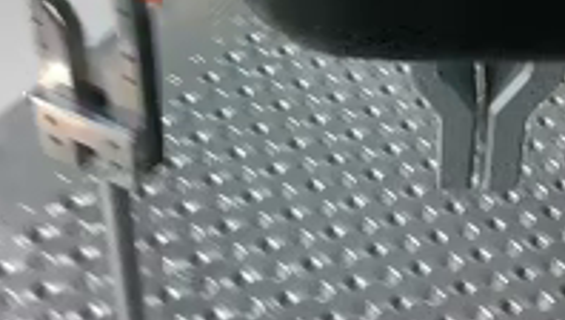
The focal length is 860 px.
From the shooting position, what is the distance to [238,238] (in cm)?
36.7

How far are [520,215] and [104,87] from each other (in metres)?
0.215

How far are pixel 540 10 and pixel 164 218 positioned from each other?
300mm

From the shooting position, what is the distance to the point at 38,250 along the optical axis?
0.360 metres

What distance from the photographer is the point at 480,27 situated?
0.291 ft

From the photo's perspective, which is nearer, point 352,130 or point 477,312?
point 477,312

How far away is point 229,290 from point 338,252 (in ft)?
0.155

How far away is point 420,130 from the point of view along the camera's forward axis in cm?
41.7

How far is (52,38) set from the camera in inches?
8.83

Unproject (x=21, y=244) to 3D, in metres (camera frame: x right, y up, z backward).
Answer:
(-0.101, -0.033, -0.363)

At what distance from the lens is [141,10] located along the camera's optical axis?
20.9 cm

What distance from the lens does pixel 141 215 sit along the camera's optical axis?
1.230 feet

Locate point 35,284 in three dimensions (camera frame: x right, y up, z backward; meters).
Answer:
(-0.092, -0.046, -0.348)

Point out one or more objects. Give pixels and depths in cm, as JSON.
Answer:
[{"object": "clip post", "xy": [92, 101], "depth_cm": 23.4}]

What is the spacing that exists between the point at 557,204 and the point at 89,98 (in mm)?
232

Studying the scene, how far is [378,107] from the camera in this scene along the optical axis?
16.90 inches

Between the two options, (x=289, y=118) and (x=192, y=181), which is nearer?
(x=192, y=181)

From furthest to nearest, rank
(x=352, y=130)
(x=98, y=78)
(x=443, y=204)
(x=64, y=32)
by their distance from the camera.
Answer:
(x=352, y=130) → (x=443, y=204) → (x=98, y=78) → (x=64, y=32)
